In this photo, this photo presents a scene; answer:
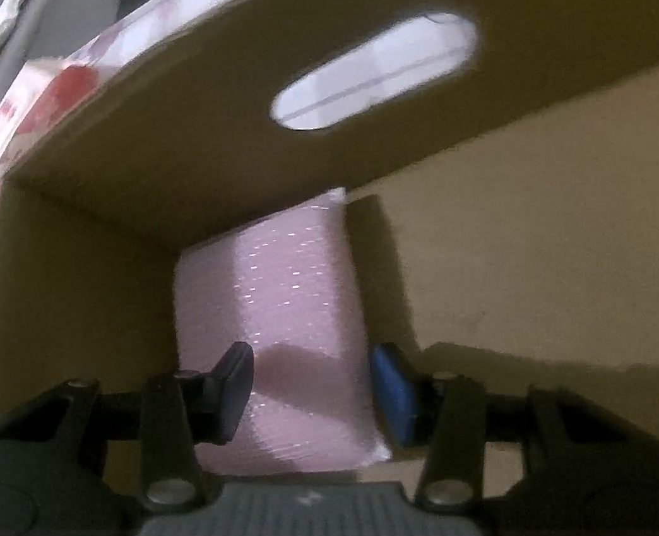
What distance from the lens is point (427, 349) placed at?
0.168 m

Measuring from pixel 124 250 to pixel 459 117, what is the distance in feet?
0.458

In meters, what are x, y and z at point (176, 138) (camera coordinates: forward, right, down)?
(0.140, -0.048, -0.041)

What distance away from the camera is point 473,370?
0.159 metres

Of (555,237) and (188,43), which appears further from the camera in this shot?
(555,237)

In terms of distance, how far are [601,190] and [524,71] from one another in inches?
2.07

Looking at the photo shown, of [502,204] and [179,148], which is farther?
[502,204]

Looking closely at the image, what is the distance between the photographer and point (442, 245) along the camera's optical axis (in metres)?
0.176

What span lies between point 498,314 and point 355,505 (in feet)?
0.394

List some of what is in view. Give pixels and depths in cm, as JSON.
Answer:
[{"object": "box", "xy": [586, 236], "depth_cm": 15.2}, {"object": "pink plastic-wrapped pack", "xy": [291, 288], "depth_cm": 17.1}]

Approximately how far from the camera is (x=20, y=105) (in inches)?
12.51

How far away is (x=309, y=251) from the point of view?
0.565ft

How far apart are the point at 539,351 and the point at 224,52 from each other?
0.449 feet

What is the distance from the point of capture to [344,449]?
0.144m

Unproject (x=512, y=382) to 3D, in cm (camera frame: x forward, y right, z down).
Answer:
(15.2, 6.3, 4.0)

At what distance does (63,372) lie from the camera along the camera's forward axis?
0.136m

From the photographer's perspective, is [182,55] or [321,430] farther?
[321,430]

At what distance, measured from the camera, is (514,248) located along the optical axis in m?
0.163
